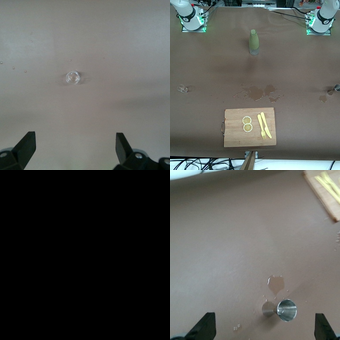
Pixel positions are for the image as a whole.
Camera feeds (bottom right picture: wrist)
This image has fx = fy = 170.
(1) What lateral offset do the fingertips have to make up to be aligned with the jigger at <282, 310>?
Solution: 24 mm right
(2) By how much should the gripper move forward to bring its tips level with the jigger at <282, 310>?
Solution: 205 mm
